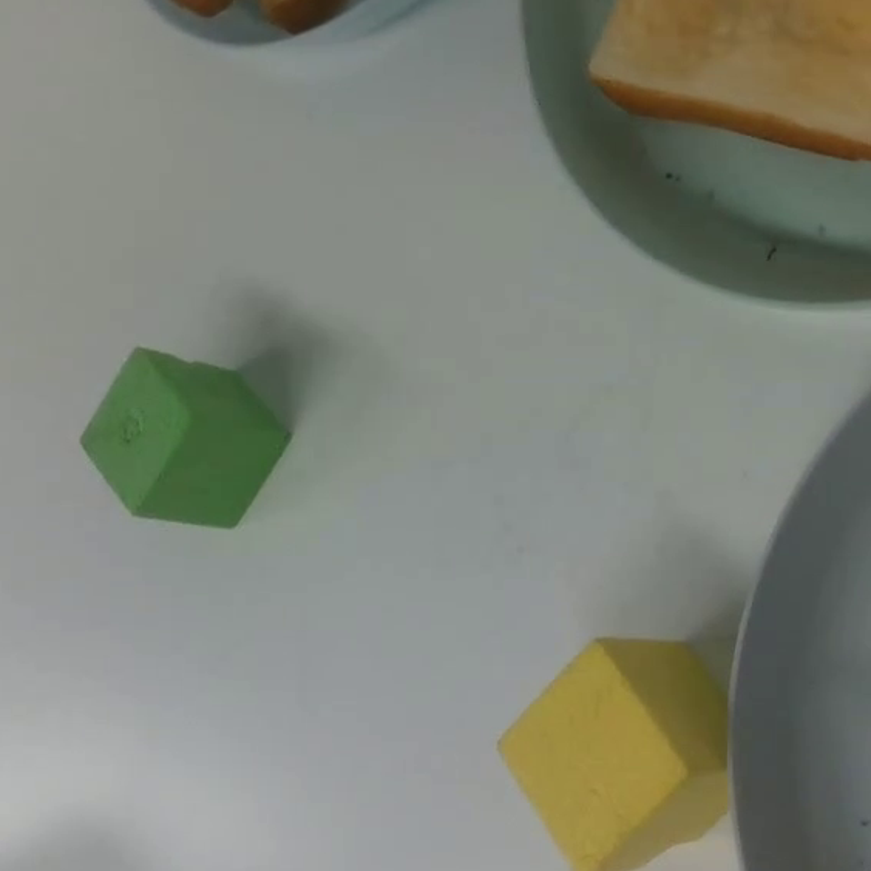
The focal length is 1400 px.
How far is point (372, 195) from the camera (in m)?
0.39
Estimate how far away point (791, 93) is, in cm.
29.2
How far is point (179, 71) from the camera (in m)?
0.45
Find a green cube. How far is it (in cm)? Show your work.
Pixel: (187, 439)
Endpoints: (106, 397), (259, 487)
Size in the image = √((259 − 106)² + (487 − 397)²) = 178 px
Physical size ≈ 4.8 cm
Distance from the camera = focal length × physical size / size in the image = 1400 × 4.8 / 178 = 37.8 cm
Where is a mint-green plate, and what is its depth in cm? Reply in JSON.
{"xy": [791, 226], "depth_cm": 30.9}
